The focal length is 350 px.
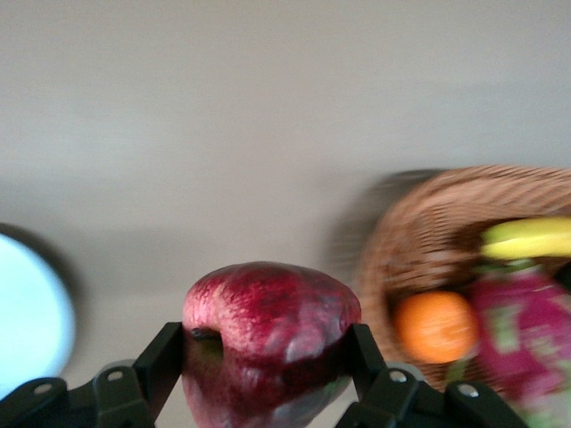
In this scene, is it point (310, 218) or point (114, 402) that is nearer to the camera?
point (114, 402)

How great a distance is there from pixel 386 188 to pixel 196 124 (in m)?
0.21

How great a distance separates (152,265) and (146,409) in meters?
0.30

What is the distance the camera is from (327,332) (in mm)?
131

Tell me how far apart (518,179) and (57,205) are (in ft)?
1.50

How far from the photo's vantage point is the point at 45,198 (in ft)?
1.15

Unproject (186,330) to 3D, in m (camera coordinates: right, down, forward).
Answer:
(-0.043, 0.047, 0.145)

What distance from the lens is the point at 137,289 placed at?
14.70 inches

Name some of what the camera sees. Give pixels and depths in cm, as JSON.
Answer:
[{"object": "apple", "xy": [268, 335], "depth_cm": 12.1}]

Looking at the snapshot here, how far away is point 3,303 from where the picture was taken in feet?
1.16

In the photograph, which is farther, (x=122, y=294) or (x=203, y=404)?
(x=122, y=294)

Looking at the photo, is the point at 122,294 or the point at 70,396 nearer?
the point at 70,396

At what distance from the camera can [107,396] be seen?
9.9 centimetres

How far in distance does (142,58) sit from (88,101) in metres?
0.07

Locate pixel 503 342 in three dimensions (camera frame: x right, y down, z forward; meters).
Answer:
(0.203, 0.118, 0.323)

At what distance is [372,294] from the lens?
1.087 ft

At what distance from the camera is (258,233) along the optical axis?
0.38m

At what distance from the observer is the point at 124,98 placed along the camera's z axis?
34.2cm
